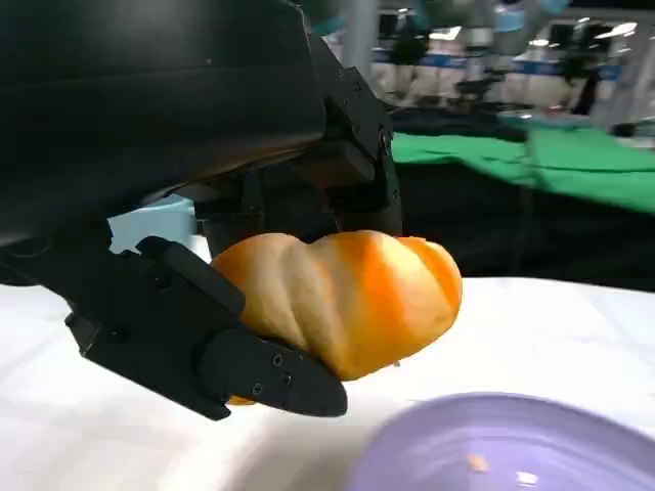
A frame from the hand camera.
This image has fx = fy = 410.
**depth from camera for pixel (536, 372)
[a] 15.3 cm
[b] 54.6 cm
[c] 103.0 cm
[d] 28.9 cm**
d

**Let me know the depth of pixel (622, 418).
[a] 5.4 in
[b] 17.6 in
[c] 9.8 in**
c

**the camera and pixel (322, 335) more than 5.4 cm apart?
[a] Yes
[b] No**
a

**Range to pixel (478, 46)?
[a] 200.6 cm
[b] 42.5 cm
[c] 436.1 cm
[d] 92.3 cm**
d

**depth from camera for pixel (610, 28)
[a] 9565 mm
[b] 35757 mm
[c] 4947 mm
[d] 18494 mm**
c

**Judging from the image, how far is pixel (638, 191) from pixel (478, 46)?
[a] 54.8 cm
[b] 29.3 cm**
a

